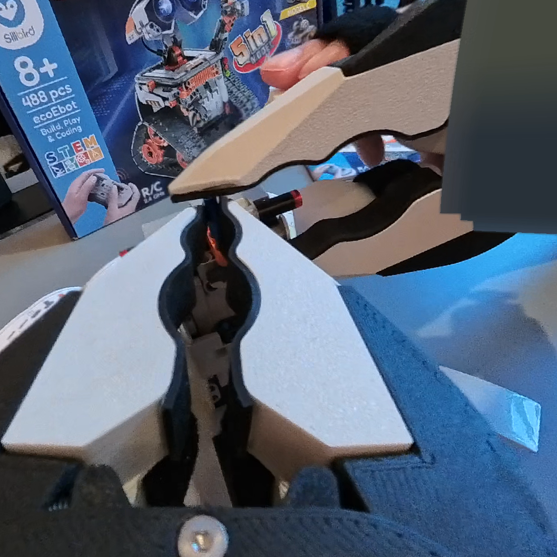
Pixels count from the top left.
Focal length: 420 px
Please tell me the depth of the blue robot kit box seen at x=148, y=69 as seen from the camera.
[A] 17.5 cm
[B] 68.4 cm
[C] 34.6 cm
C
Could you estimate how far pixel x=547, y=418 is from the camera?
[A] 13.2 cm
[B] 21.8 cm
B
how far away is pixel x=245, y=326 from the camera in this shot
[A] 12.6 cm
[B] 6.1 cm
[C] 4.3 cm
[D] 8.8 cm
D
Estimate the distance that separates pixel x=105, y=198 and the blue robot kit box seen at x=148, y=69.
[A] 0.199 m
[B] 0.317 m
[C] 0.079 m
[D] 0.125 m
D
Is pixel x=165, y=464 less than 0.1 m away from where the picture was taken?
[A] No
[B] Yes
A
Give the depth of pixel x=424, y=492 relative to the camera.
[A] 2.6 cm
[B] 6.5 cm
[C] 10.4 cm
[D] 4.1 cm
B
